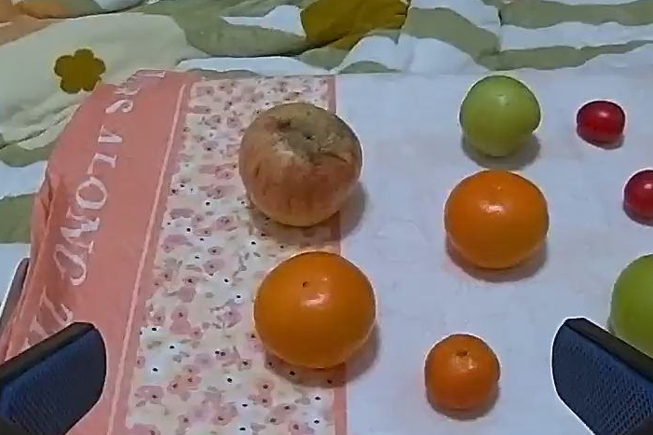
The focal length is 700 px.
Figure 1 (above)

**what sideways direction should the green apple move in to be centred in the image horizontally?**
left

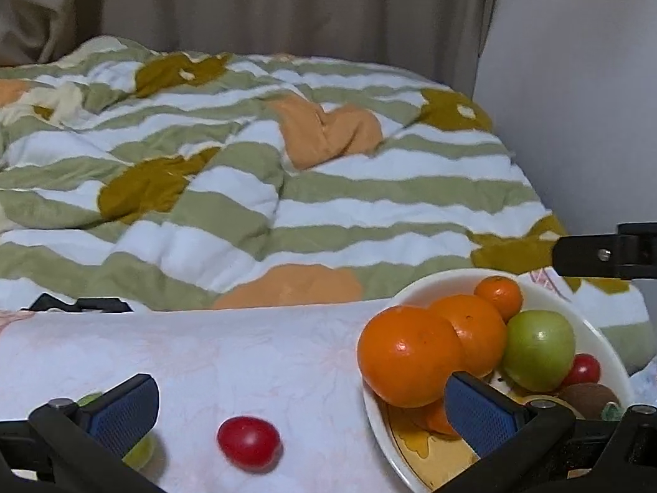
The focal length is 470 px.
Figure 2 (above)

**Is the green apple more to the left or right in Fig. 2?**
right

